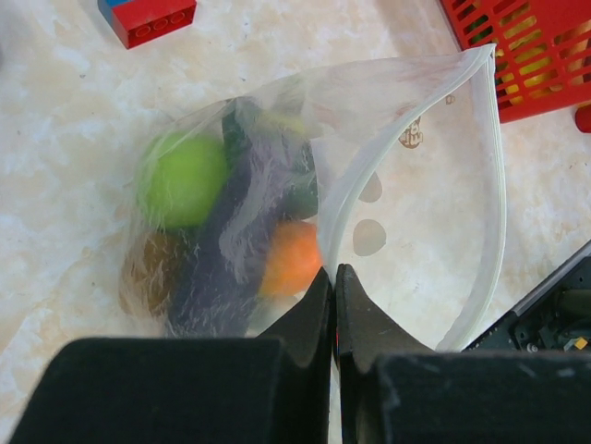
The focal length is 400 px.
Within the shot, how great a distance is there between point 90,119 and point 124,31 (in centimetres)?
7.4

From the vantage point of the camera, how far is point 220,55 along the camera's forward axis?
378mm

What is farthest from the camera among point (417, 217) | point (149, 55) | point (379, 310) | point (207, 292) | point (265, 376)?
point (417, 217)

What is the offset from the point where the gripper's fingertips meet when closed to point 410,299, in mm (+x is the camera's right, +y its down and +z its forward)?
(109, 64, 274)

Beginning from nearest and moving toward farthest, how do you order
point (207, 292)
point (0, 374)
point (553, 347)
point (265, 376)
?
1. point (265, 376)
2. point (207, 292)
3. point (0, 374)
4. point (553, 347)

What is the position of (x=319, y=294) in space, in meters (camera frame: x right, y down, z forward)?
(0.007, 0.020, 0.111)

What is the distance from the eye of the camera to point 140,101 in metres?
0.349

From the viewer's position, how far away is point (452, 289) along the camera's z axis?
444 millimetres

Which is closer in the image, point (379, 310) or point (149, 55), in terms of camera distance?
point (379, 310)

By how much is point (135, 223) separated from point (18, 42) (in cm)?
16.0

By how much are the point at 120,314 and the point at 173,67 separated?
212mm

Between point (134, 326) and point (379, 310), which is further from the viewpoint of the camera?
point (134, 326)

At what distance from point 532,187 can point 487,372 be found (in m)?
0.573

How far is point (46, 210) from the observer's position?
0.317 m

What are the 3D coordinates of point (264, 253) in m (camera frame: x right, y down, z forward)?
(-0.018, 0.020, 0.250)

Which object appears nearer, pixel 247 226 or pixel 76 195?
pixel 247 226

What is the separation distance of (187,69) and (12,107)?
134 millimetres

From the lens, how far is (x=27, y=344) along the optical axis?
0.998ft

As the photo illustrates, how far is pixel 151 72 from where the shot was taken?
35.5cm

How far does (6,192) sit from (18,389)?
14.0 cm

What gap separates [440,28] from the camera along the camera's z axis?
1.576ft

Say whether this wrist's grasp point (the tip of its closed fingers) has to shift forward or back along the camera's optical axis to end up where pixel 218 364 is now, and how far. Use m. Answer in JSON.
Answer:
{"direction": "back", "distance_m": 0.115}

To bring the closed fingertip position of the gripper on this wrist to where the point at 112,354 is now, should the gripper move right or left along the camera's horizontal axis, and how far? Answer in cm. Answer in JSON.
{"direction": "left", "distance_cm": 3.1}

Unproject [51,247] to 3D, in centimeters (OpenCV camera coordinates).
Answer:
(-18.1, 1.9, 31.6)

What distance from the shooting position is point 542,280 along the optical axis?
1.640 ft

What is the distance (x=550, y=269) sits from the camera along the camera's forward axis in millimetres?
508

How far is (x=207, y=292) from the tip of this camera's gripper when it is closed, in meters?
0.123
